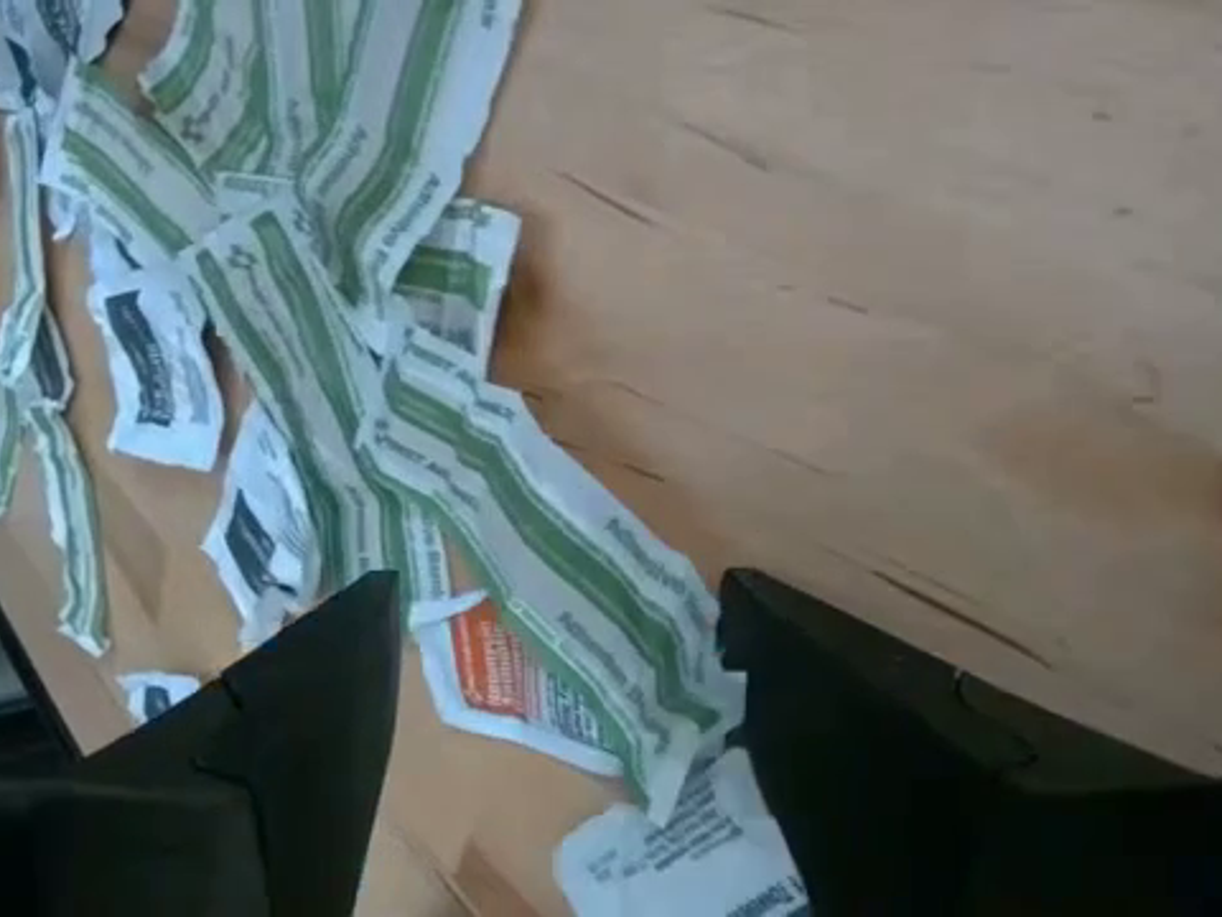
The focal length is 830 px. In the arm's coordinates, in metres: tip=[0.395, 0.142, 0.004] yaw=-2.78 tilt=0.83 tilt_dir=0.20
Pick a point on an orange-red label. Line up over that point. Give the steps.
Orange-red label: at (502, 668)
Where the gripper would land: (623, 578)
Offset right in the image ≈ -0.023 m
Offset up in the image ≈ -0.022 m
Image right, in the arm's axes = (cos(yaw), sin(yaw)) = (cos(-2.78), sin(-2.78)) = (-0.935, -0.354)
Image up, in the arm's axes = (-sin(yaw), cos(yaw)) = (0.354, -0.935)
Move = offset right * image right + offset up * image up = -0.023 * (-0.935, -0.354) + (-0.022) * (0.354, -0.935) = (0.014, 0.029) m
Target = tip + move = (0.395, 0.142) + (0.014, 0.029) = (0.409, 0.171) m
Distance to move = sqrt(0.014^2 + 0.029^2) = 0.032 m
Already lined up (within 0.02 m)? 0.032 >= 0.02, so no
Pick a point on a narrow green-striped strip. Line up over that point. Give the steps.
Narrow green-striped strip: at (520, 520)
Where the gripper would land: (623, 578)
Offset right in the image ≈ -0.018 m
Offset up in the image ≈ 0.005 m
Image right, in the arm's axes = (cos(yaw), sin(yaw)) = (cos(-2.78), sin(-2.78)) = (-0.935, -0.354)
Image up, in the arm's axes = (-sin(yaw), cos(yaw)) = (0.354, -0.935)
Move = offset right * image right + offset up * image up = -0.018 * (-0.935, -0.354) + 0.005 * (0.354, -0.935) = (0.019, 0.002) m
Target = tip + move = (0.395, 0.142) + (0.019, 0.002) = (0.414, 0.144) m
Distance to move = sqrt(0.019^2 + 0.002^2) = 0.019 m
Already lined up (within 0.02 m)? 0.019 < 0.02, so yes
